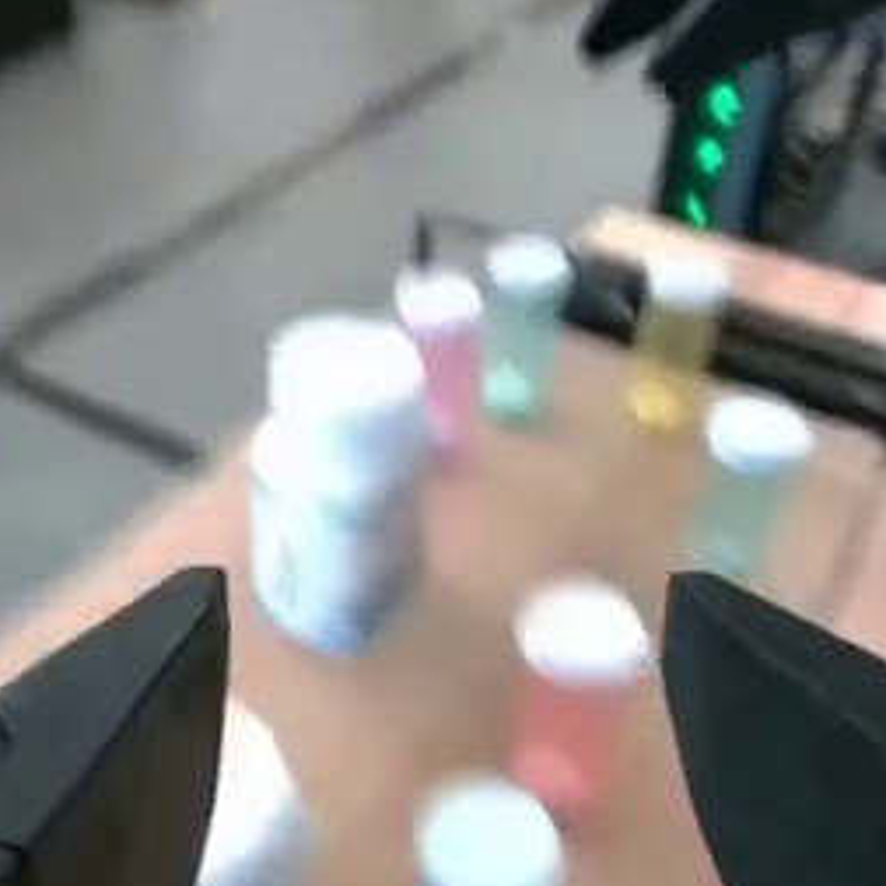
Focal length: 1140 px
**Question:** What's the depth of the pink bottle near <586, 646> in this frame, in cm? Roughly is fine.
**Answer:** 25

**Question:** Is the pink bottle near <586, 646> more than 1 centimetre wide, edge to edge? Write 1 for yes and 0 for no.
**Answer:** 1

